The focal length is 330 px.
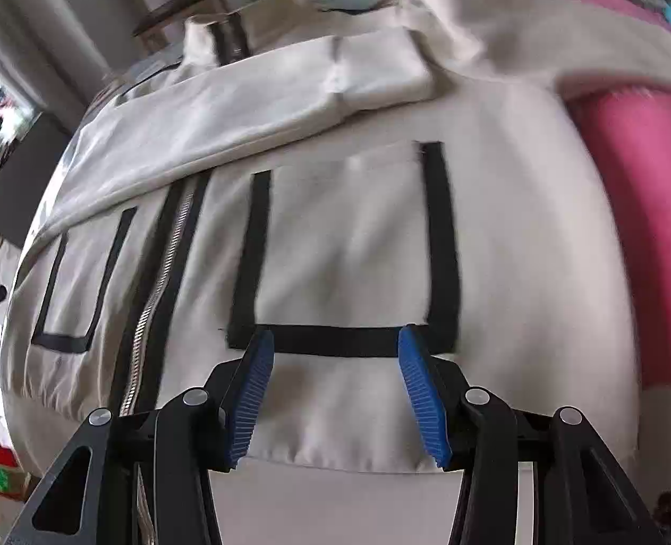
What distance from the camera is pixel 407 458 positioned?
11.8 centimetres

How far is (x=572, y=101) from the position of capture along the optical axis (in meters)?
0.181

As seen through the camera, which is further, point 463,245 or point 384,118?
point 384,118

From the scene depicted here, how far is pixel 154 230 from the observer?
8.10 inches

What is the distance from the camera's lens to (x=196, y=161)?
0.211 metres

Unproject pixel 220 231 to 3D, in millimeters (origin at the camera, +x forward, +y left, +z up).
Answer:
(190, 70, 25)

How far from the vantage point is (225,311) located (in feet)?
0.546

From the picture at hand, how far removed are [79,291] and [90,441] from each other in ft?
0.697

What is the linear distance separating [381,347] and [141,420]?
0.103 meters

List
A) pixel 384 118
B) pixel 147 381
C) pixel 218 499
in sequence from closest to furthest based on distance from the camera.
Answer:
pixel 218 499 < pixel 147 381 < pixel 384 118

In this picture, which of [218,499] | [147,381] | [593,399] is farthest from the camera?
[147,381]

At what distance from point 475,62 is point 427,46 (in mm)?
48

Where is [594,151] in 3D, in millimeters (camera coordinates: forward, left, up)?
(165, -183, 83)

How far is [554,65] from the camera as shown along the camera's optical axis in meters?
0.174

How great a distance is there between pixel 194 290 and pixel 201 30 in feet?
1.053

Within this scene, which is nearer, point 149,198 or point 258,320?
point 258,320

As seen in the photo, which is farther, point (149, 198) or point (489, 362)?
point (149, 198)

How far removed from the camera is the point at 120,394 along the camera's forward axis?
0.153 metres

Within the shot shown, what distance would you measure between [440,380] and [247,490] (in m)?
0.108

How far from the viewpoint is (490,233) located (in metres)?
0.151

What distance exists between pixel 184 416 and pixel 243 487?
88 mm

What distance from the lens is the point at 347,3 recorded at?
0.326 meters

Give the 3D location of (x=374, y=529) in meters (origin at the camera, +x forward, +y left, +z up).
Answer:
(0.107, -0.017, -0.110)
